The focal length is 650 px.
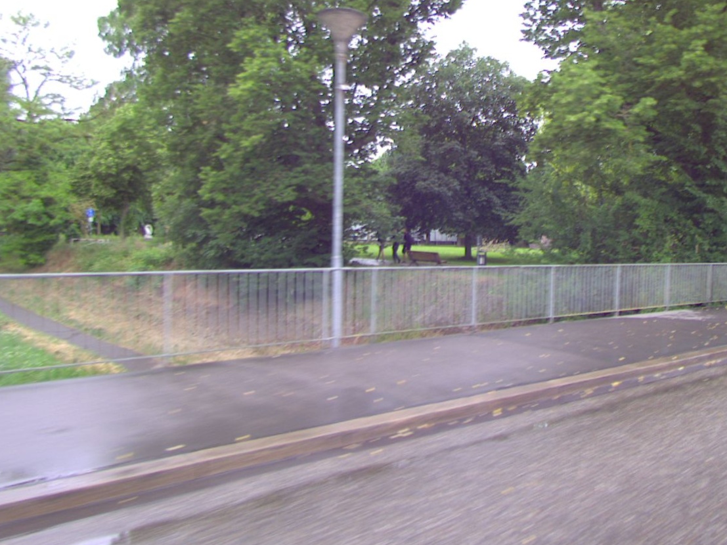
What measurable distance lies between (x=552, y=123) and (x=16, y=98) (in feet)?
121

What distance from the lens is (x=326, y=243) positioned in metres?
28.5

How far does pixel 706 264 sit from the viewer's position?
17.5 meters

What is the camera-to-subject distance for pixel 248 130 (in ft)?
70.1

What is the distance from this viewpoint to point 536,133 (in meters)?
14.9

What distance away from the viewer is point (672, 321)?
37.8ft

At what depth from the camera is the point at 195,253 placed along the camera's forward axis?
2907cm

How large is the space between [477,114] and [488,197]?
5727 millimetres

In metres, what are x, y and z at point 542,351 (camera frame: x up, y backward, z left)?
(-0.99, -8.31, -2.32)

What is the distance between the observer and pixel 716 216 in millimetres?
16572

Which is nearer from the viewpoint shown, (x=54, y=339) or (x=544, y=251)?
(x=544, y=251)

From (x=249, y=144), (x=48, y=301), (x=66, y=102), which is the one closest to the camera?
(x=249, y=144)

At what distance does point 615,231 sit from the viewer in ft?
58.2

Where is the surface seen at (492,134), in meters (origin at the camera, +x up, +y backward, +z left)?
(7.77, -37.39, -7.60)

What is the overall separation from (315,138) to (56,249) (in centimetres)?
2692

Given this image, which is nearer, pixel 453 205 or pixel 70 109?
pixel 453 205

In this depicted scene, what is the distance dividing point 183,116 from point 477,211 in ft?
54.4

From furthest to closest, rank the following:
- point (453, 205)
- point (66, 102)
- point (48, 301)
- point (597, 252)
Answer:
point (66, 102) → point (48, 301) → point (453, 205) → point (597, 252)

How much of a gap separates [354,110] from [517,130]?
1344 centimetres

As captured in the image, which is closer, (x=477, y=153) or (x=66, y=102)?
(x=477, y=153)

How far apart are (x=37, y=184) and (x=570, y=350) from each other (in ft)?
133

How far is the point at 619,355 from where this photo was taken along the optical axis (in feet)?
26.8

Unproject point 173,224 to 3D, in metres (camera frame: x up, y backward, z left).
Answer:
(1.99, -28.22, 7.93)
